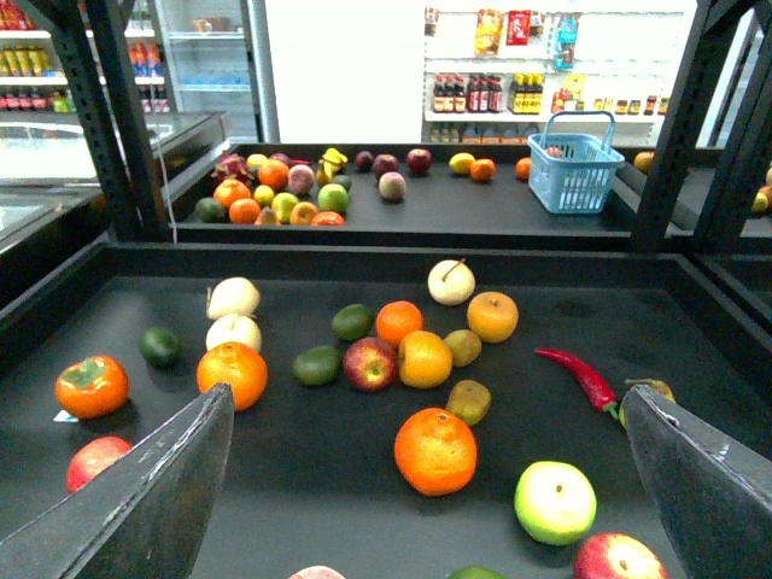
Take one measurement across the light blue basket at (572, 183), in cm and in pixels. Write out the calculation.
True size ~ 25.7 cm
Edges: (531, 163), (624, 161)
Apparent size = sqrt((624 - 531)**2 + (163 - 161)**2) = 93 px
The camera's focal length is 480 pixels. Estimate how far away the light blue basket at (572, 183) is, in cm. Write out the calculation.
Depth = focal length * true size / apparent size = 480 * 25.7 / 93 = 132.6 cm
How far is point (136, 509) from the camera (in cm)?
6.7
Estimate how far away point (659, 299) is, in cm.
94.5
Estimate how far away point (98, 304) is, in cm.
93.1
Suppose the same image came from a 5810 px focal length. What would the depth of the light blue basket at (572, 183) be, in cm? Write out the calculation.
Depth = focal length * true size / apparent size = 5810 * 25.7 / 93 = 1605.6 cm
